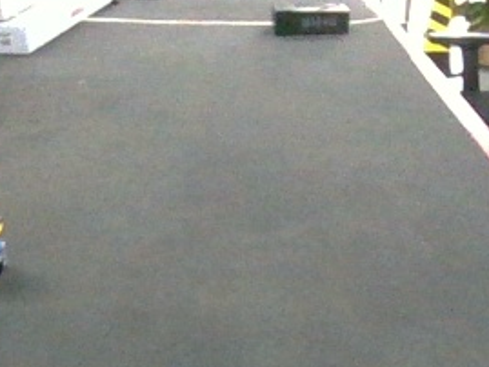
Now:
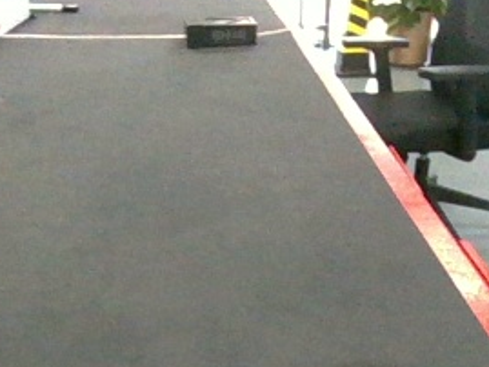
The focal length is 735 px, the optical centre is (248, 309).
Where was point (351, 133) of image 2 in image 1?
[460, 127]
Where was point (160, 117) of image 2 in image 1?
[250, 103]
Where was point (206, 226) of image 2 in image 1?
[305, 221]
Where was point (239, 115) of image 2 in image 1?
[334, 104]
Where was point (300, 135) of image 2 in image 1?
[403, 127]
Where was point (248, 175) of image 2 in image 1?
[348, 167]
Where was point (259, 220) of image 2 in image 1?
[364, 217]
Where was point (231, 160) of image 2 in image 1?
[329, 151]
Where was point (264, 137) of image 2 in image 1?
[363, 128]
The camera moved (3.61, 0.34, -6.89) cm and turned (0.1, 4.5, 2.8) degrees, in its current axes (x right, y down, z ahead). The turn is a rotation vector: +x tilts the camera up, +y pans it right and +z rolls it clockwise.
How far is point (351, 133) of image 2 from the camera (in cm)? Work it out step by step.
In image 1: (460, 127)
Lens distortion: small
Without the rotation = (460, 127) rotated by (-0.1, -4.5, -2.8) degrees = (390, 123)
Shift in x = 390 − 351 = 39 px
Pixels from centre = 390 − 248 = 142 px
Depth = (focal length × move right − pixels from centre × move ahead) ÷ shift = (735 × 3.61 − 142 × (-6.89)) ÷ 39 = (2653.35 − (-978.38)) ÷ 39 = 3631.73 ÷ 39 = 93.1 cm
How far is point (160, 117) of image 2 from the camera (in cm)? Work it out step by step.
In image 1: (250, 103)
Lens distortion: small
Without the rotation = (250, 103) rotated by (-0.1, -4.5, -2.8) degrees = (182, 105)
Shift in x = 182 − 160 = 22 px
Pixels from centre = 182 − 248 = -66 px
Depth = (focal length × move right − pixels from centre × move ahead) ÷ shift = (735 × 3.61 − (-66) × (-6.89)) ÷ 22 = (2653.35 − 454.74) ÷ 22 = 2198.61 ÷ 22 = 99.9 cm
